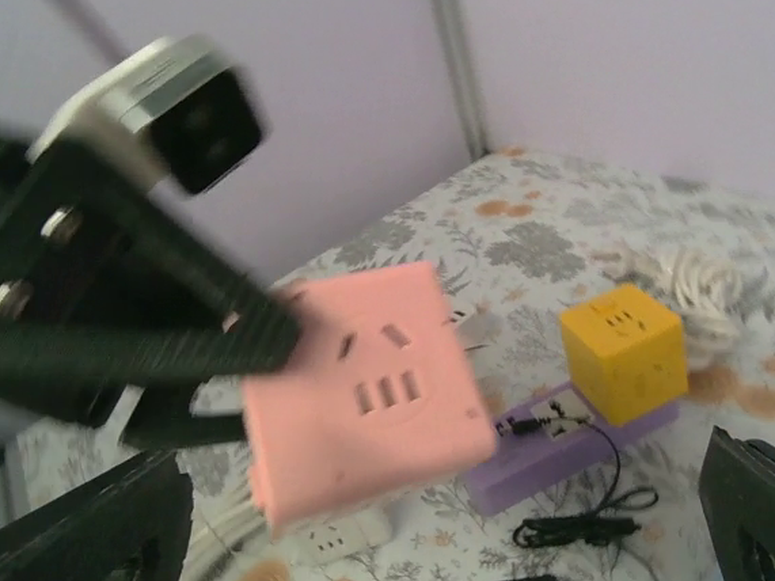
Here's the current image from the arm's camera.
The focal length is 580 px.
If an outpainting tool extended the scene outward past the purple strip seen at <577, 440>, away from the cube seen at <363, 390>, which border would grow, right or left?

right

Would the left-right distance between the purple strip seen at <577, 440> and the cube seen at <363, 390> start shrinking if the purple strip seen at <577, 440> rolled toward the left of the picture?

yes

